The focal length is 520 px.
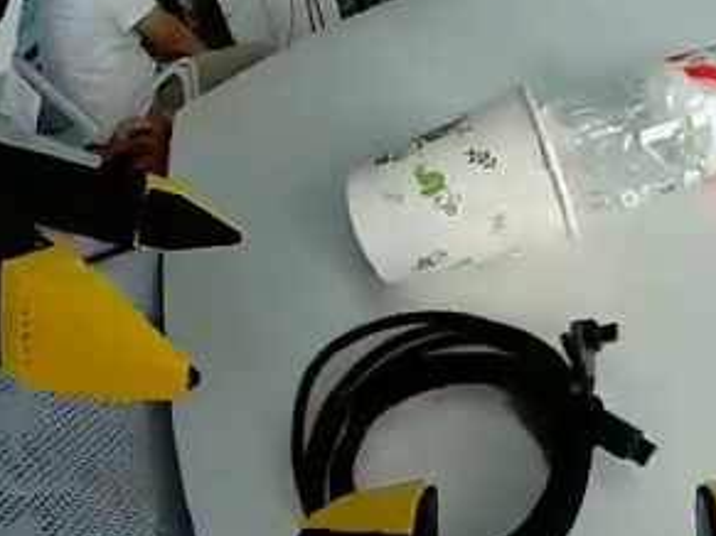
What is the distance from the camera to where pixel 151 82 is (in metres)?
1.29

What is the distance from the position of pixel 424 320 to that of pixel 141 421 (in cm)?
16.4

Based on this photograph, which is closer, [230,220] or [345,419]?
[345,419]

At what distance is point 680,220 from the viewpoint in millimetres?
194

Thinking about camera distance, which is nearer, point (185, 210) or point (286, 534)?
point (286, 534)

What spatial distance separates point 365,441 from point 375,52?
1.117 feet

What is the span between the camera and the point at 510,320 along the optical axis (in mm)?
199

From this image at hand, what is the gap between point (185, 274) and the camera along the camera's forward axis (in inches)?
12.40

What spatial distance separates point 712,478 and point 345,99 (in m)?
0.34

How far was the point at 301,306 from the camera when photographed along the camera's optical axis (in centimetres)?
25.4

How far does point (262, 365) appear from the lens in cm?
24.0

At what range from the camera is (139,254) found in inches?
13.33

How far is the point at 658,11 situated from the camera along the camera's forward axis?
1.059 feet

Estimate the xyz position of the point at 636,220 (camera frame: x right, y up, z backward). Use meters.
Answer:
(0.121, 0.022, -0.203)

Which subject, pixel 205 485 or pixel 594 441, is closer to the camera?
pixel 594 441

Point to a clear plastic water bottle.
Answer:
[692,124]

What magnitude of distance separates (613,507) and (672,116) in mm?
153

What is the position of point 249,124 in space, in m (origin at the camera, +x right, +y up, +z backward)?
(-0.097, 0.115, -0.420)
